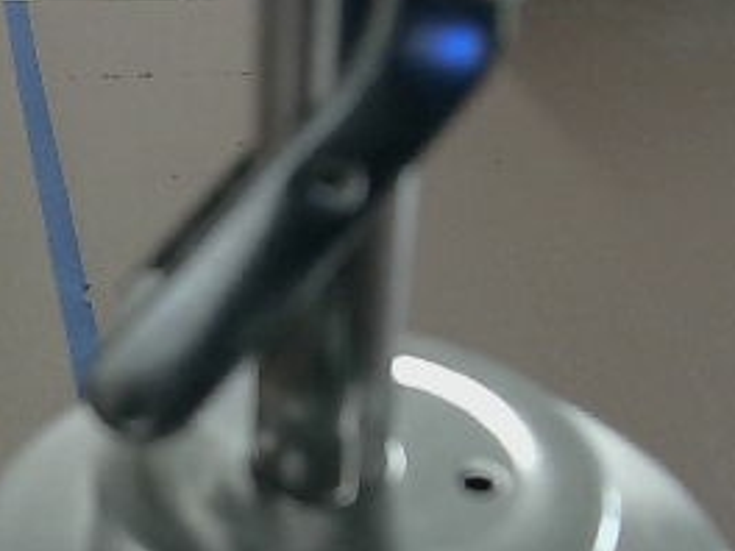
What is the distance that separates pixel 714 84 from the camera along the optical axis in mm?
599

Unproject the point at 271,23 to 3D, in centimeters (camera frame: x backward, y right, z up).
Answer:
(-13.9, -1.0, 2.7)

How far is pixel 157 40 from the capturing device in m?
0.561

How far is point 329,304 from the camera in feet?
0.467

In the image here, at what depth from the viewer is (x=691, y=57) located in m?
0.621

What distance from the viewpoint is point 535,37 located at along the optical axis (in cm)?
61.7

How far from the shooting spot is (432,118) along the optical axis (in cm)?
13.3

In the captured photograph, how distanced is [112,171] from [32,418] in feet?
0.454

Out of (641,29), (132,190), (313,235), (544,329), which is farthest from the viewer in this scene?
(641,29)

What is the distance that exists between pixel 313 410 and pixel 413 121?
0.036 metres

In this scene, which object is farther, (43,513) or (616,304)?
(616,304)

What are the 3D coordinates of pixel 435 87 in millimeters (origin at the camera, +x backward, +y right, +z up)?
(-131, 7, 19)

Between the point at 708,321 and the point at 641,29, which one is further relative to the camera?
the point at 641,29

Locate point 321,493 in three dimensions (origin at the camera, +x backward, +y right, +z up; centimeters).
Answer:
(-15.2, -0.5, -2.6)

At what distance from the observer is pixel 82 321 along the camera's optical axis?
39.2 centimetres

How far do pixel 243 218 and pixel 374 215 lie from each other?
1.4cm

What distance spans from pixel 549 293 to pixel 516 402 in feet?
0.904

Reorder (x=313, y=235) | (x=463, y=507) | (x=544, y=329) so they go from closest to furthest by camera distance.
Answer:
(x=313, y=235), (x=463, y=507), (x=544, y=329)

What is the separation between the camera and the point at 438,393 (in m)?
0.172

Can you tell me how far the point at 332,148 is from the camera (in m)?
0.133

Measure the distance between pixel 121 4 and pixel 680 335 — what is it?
0.971 ft

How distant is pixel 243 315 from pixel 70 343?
260mm
